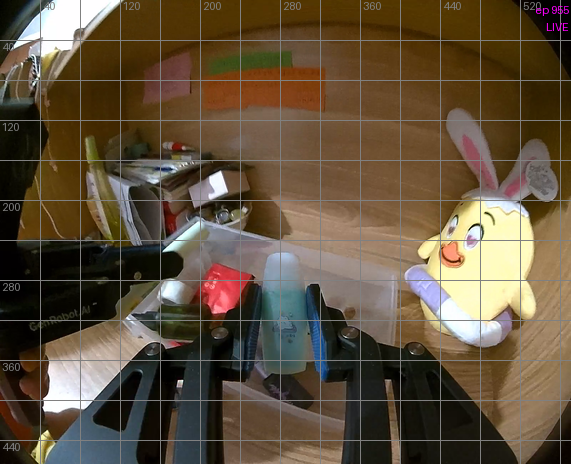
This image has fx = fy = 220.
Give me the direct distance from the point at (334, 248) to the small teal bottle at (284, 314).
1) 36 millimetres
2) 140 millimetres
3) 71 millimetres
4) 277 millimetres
4) 277 millimetres
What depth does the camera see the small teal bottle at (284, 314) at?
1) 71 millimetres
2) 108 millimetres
2) 108 millimetres
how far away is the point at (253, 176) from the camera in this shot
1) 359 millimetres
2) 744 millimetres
1) 359 millimetres
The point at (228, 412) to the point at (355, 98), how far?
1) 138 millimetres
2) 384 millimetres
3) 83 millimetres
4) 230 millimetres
2) 384 millimetres
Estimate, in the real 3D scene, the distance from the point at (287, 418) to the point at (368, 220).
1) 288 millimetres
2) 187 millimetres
1) 288 millimetres
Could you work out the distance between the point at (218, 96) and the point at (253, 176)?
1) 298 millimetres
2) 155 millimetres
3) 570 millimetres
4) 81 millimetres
2) 155 millimetres
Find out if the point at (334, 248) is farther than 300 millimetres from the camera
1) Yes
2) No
1) Yes
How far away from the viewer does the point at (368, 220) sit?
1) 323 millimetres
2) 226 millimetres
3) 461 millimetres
1) 323 millimetres
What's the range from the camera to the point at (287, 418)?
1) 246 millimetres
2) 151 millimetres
2) 151 millimetres
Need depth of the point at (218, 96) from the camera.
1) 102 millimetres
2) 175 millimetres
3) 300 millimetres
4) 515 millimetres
3) 300 millimetres
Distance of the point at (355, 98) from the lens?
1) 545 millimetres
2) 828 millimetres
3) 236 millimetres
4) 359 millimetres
3) 236 millimetres
